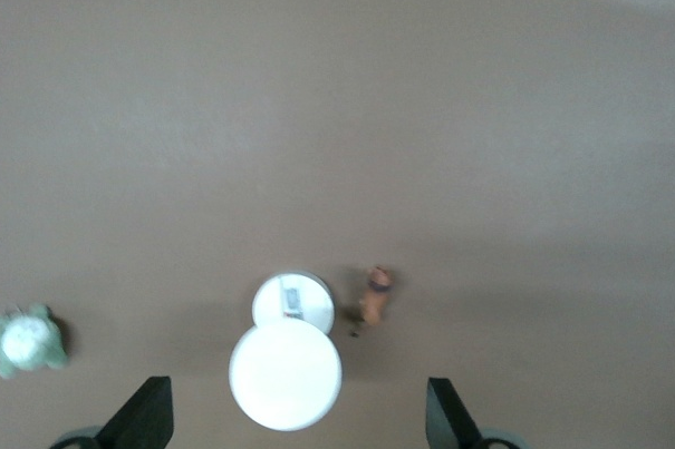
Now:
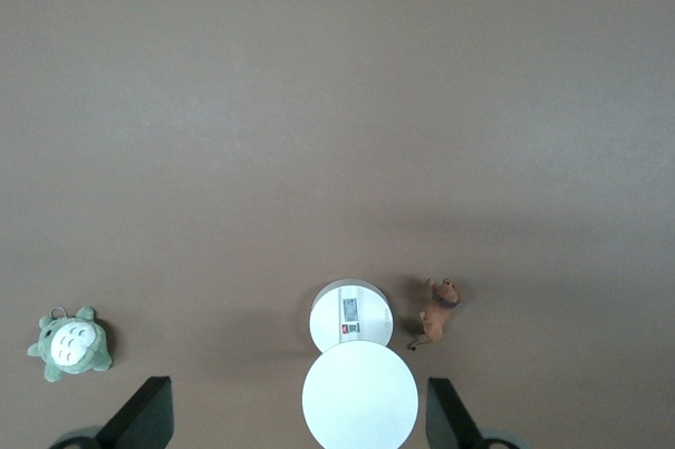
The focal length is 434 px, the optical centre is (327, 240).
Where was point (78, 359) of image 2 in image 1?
[32, 355]
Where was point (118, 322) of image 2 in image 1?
[72, 318]
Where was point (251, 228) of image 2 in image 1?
[197, 224]
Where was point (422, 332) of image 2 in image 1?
[361, 318]
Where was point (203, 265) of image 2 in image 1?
[153, 261]
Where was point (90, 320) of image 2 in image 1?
[45, 318]
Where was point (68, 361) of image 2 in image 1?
[22, 358]
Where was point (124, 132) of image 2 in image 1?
[74, 135]
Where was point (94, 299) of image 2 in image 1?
[47, 296]
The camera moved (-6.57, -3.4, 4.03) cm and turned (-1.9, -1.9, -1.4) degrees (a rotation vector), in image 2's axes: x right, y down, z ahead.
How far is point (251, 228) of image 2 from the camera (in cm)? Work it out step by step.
Match in image 1: (197, 224)
Lens distortion: small
Corrected for the turn = (197, 224) rotated by (1.9, 1.9, 1.4) degrees = (213, 207)
Disparity in x = 213 - 251 = -38 px
Pixels from centre = 213 - 327 = -114 px
Depth = (focal length * move right - pixels from centre * move ahead) / disparity = (434 * (-6.57) - (-114) * 4.03) / (-38) = (-2851.38 - (-459.42)) / (-38) = -2391.96 / (-38) = 62.9 cm
